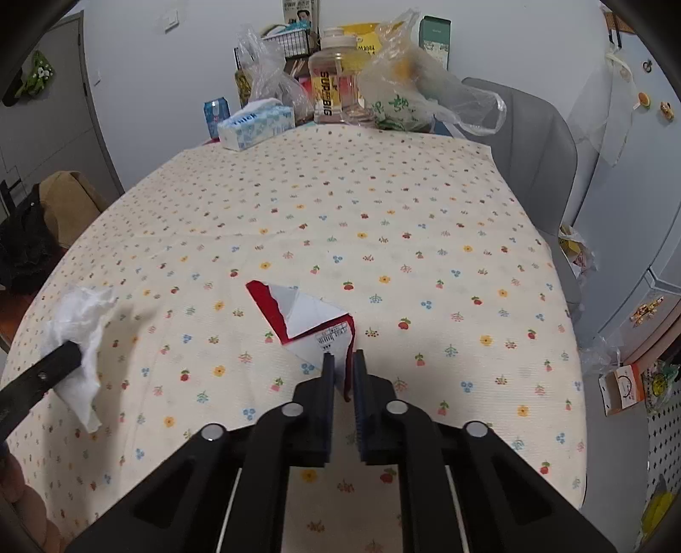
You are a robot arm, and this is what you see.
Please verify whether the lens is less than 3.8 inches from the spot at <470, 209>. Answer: No.
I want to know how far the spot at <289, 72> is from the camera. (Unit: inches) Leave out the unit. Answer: 22.0
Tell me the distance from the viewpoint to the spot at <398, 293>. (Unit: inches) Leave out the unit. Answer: 6.7
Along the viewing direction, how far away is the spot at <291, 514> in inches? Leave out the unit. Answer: 3.5
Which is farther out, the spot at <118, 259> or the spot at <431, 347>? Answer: spot at <118, 259>
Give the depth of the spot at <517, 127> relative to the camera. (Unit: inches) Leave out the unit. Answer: 23.0
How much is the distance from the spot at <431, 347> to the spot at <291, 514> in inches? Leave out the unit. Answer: 4.7
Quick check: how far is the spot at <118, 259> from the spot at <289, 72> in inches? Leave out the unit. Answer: 27.7
